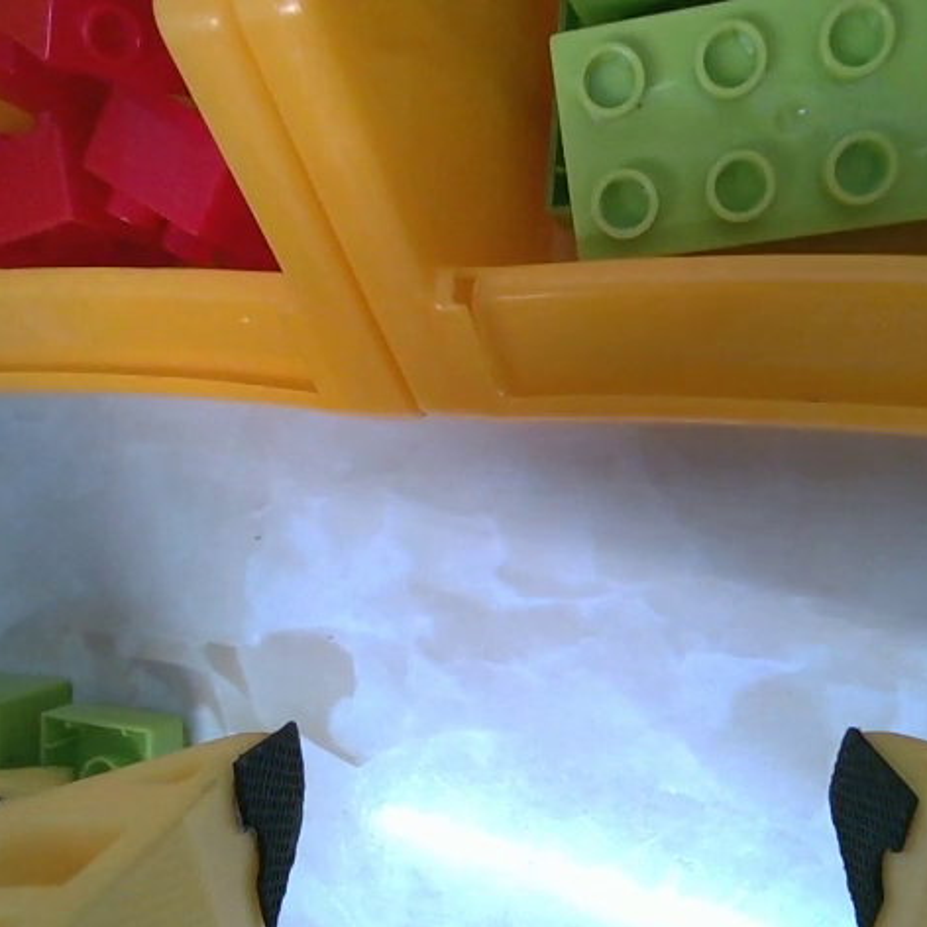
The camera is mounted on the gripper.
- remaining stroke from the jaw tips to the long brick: 46mm
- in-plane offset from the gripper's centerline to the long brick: right by 31mm / up by 71mm
